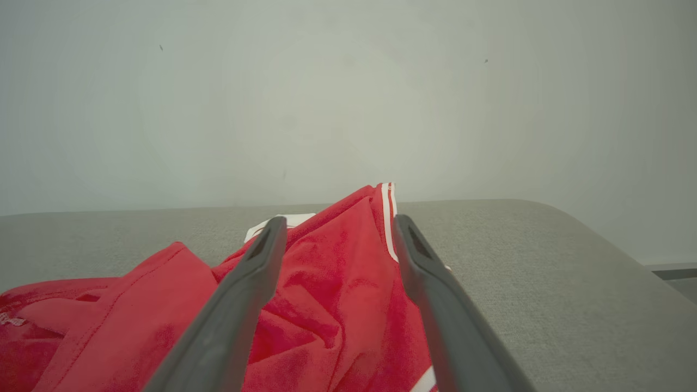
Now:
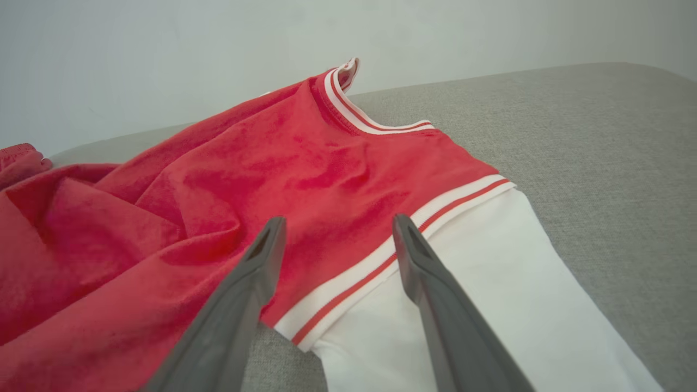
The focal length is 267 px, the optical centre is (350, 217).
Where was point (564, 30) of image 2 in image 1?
[487, 165]
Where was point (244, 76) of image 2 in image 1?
[204, 167]
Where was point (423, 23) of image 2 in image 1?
[372, 147]
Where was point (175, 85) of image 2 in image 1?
[131, 165]
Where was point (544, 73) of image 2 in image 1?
[466, 213]
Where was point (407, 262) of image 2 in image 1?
on the gripper
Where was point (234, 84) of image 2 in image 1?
[192, 172]
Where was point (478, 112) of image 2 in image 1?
hidden
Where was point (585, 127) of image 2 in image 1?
[489, 285]
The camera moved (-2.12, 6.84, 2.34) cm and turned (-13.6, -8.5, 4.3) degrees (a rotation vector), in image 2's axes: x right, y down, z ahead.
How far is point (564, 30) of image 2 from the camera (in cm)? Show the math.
In image 1: (487, 165)
Lens distortion: too large to triangulate
Depth by eye ≈ 43.3 cm
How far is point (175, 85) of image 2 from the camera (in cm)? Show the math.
In image 1: (131, 165)
Lens distortion: too large to triangulate
Depth by eye ≈ 55.7 cm
